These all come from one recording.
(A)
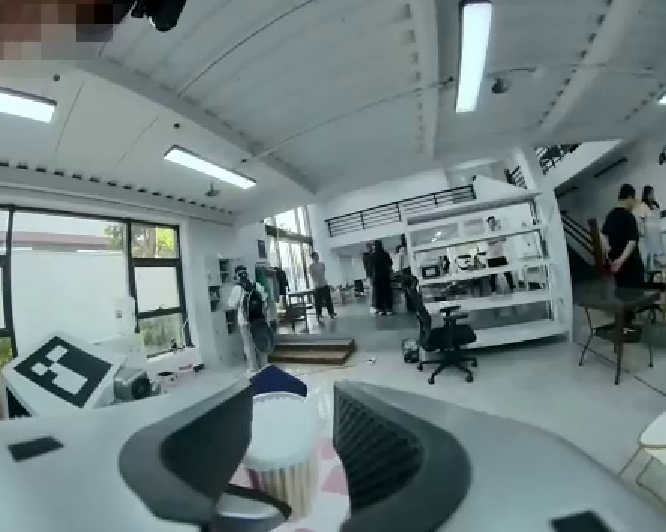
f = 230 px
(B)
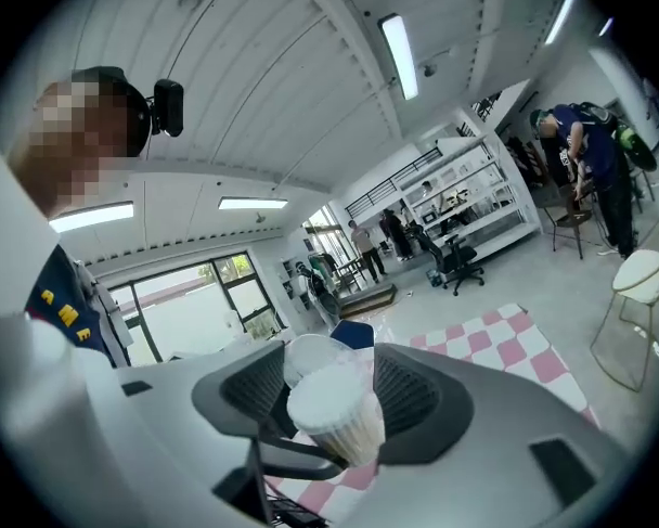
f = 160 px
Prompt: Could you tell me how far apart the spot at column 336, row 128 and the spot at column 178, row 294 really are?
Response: 12.9 feet or so.

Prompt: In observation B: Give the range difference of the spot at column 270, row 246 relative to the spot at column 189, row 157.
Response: The spot at column 270, row 246 is farther by 10.0 feet.

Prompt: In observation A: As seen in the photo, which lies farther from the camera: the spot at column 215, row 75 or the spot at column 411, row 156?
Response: The spot at column 411, row 156 is the farther one.

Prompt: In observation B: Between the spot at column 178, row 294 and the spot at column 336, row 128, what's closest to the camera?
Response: It looks like the spot at column 336, row 128 is nearer.

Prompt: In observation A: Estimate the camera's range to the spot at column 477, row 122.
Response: The depth is 8.4 feet.

